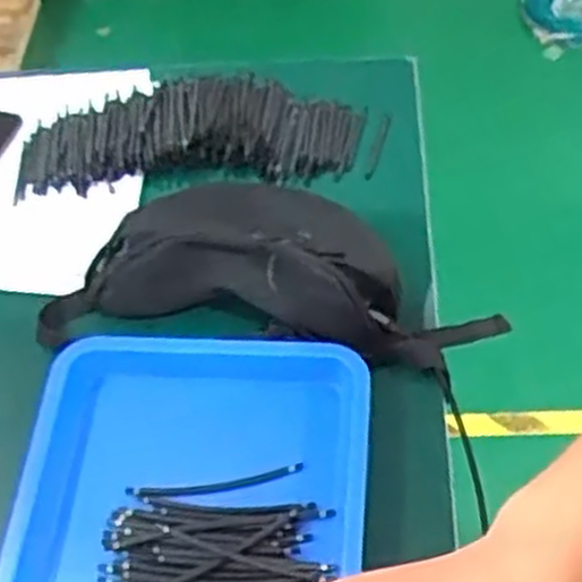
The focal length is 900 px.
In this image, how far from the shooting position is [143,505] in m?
0.704

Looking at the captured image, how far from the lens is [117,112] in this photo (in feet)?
3.185

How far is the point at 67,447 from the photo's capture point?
74.5 centimetres

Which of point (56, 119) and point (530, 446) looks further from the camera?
point (530, 446)

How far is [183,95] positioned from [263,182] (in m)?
0.133

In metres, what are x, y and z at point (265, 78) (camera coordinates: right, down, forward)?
(-0.026, -0.221, 0.975)

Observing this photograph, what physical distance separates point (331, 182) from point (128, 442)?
331 millimetres

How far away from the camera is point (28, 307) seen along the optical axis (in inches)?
32.91

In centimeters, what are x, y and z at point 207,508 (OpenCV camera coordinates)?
(-6.5, 17.0, 69.7)

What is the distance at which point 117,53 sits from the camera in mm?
2463

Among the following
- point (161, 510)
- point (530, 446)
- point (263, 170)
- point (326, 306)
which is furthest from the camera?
point (530, 446)

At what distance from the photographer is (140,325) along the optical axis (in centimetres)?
80.8

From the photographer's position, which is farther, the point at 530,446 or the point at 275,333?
the point at 530,446

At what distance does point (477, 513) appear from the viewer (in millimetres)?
779

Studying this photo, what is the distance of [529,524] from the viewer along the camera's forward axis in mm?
312

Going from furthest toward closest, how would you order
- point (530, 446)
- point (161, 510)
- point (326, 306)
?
point (530, 446)
point (326, 306)
point (161, 510)

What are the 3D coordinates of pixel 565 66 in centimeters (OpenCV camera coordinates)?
(63.8, -51.8, 212.0)

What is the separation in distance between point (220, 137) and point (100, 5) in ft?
5.162

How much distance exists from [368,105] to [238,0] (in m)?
1.502

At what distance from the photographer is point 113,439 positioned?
74.3cm

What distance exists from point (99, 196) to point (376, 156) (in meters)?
0.278

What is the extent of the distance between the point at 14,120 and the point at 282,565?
609 millimetres

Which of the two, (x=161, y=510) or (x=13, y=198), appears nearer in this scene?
(x=161, y=510)
